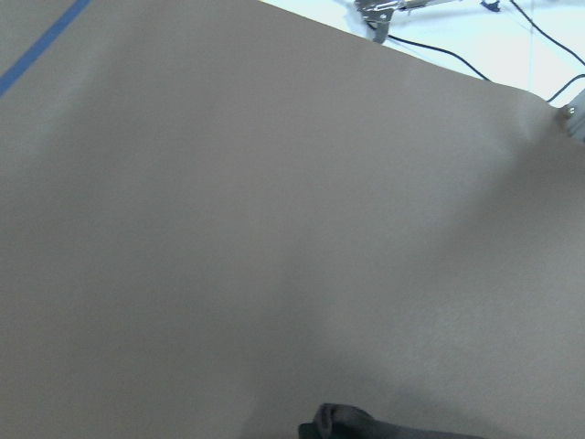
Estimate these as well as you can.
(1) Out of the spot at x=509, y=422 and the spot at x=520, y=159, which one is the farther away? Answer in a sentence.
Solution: In terms of distance to the camera, between the spot at x=509, y=422 and the spot at x=520, y=159 the larger belongs to the spot at x=520, y=159.
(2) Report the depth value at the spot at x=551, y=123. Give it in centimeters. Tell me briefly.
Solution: The spot at x=551, y=123 is at a depth of 32 cm.
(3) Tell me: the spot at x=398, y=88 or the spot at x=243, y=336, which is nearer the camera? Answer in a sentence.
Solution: Between the spot at x=243, y=336 and the spot at x=398, y=88, the nearer to the camera turns out to be the spot at x=243, y=336.
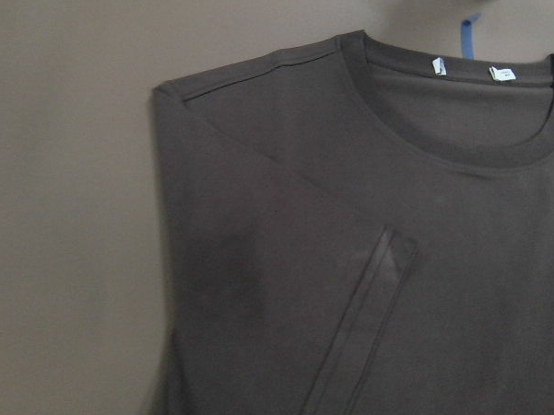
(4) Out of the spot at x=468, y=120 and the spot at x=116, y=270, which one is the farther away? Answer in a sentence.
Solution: In terms of distance to the camera, between the spot at x=468, y=120 and the spot at x=116, y=270 the larger belongs to the spot at x=468, y=120.
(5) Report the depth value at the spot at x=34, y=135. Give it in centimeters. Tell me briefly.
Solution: The spot at x=34, y=135 is at a depth of 27 cm.
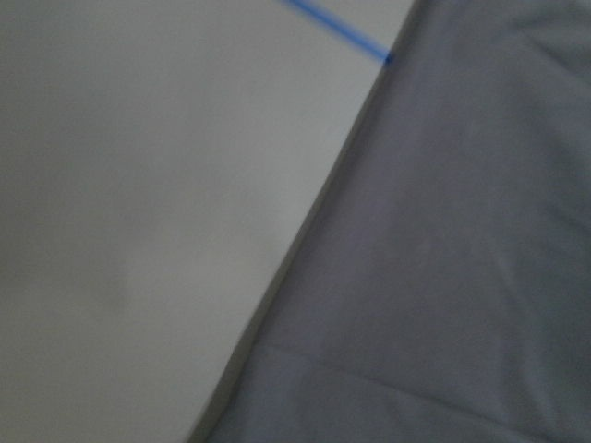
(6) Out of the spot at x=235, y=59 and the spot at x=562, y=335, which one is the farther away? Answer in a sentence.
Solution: In terms of distance to the camera, between the spot at x=235, y=59 and the spot at x=562, y=335 the larger belongs to the spot at x=562, y=335.
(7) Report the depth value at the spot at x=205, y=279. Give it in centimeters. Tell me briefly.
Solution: The spot at x=205, y=279 is at a depth of 24 cm.
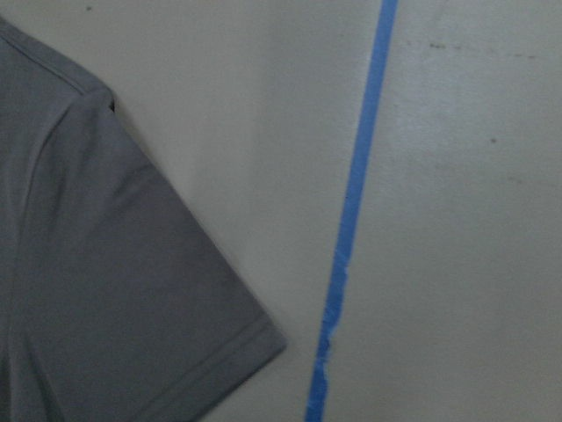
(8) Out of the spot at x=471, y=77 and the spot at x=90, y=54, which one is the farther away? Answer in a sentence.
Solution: In terms of distance to the camera, between the spot at x=471, y=77 and the spot at x=90, y=54 the larger belongs to the spot at x=90, y=54.
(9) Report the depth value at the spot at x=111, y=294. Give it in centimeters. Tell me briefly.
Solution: The spot at x=111, y=294 is at a depth of 26 cm.
